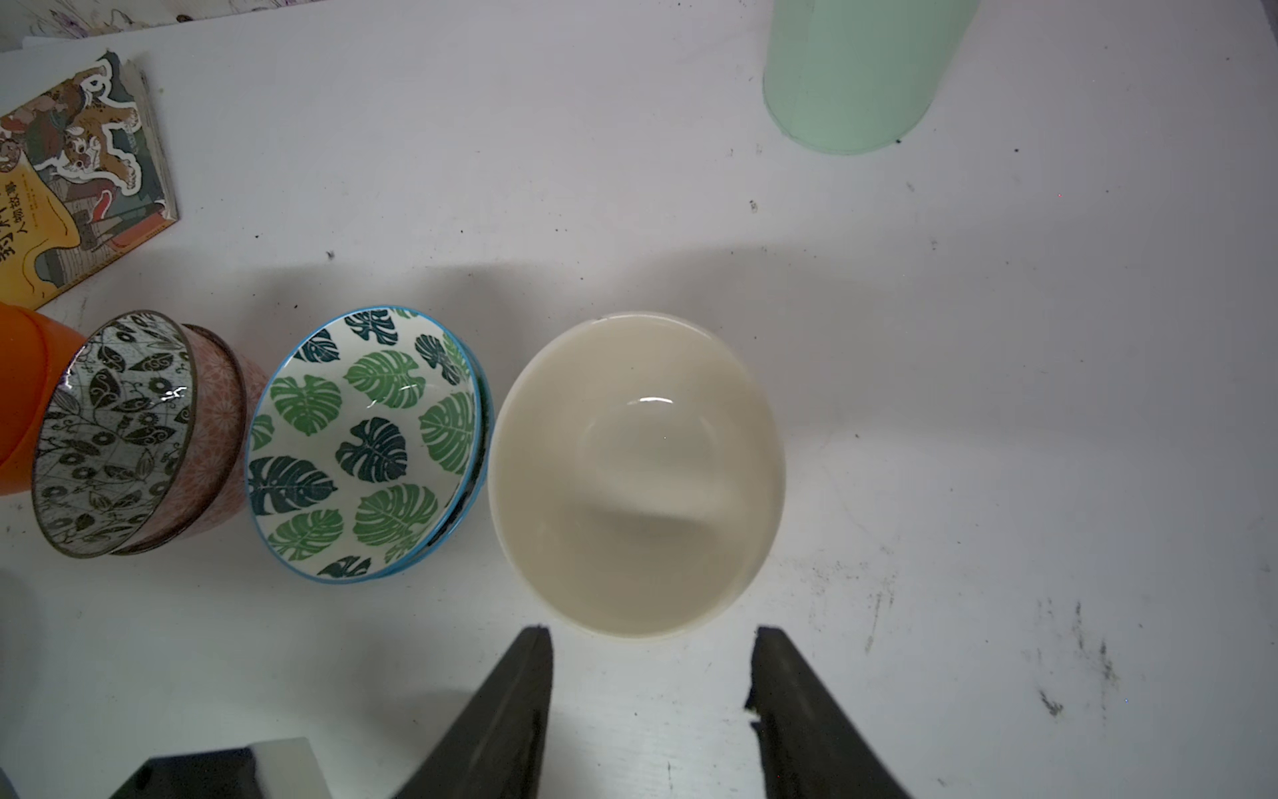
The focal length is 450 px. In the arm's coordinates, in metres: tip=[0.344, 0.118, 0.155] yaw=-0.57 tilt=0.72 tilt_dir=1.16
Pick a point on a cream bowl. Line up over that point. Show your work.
Cream bowl: pixel (636, 477)
Where the gripper would land: (673, 594)
Error right in the image ≈ -0.020 m
Error up in the image ≈ 0.043 m
Image right, in the arm's axes = (cos(yaw), sin(yaw)) = (cos(-0.57), sin(-0.57)) = (0.842, -0.540)
Image up, in the arm's axes = (-sin(yaw), cos(yaw)) = (0.540, 0.842)
Move = error right · image right + error up · image up = -0.020 · (0.842, -0.540) + 0.043 · (0.540, 0.842) = (0.006, 0.047) m
Target = tip + move = (0.344, 0.118) + (0.006, 0.047) = (0.350, 0.165) m
Length of the move = √(0.006² + 0.047²) = 0.047 m
Lined up already (within 0.02 m)? 0.047 ≥ 0.02, so no
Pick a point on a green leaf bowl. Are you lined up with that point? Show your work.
Green leaf bowl: pixel (360, 443)
Where the gripper would land: (673, 594)
Error right in the image ≈ -0.183 m
Error up in the image ≈ 0.062 m
Image right, in the arm's axes = (cos(yaw), sin(yaw)) = (cos(-0.57), sin(-0.57)) = (0.842, -0.540)
Image up, in the arm's axes = (-sin(yaw), cos(yaw)) = (0.540, 0.842)
Move = error right · image right + error up · image up = -0.183 · (0.842, -0.540) + 0.062 · (0.540, 0.842) = (-0.121, 0.151) m
Target = tip + move = (0.344, 0.118) + (-0.121, 0.151) = (0.223, 0.269) m
Length of the move = √((-0.121)² + 0.151²) = 0.193 m
Lined up (within 0.02 m)? 0.193 ≥ 0.02, so no
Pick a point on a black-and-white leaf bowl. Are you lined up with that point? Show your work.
Black-and-white leaf bowl: pixel (110, 436)
Where the gripper would land: (673, 594)
Error right in the image ≈ -0.328 m
Error up in the image ≈ 0.065 m
Image right, in the arm's axes = (cos(yaw), sin(yaw)) = (cos(-0.57), sin(-0.57)) = (0.842, -0.540)
Image up, in the arm's axes = (-sin(yaw), cos(yaw)) = (0.540, 0.842)
Move = error right · image right + error up · image up = -0.328 · (0.842, -0.540) + 0.065 · (0.540, 0.842) = (-0.241, 0.232) m
Target = tip + move = (0.344, 0.118) + (-0.241, 0.232) = (0.103, 0.350) m
Length of the move = √((-0.241)² + 0.232²) = 0.335 m
Lined up (within 0.02 m)? 0.335 ≥ 0.02, so no
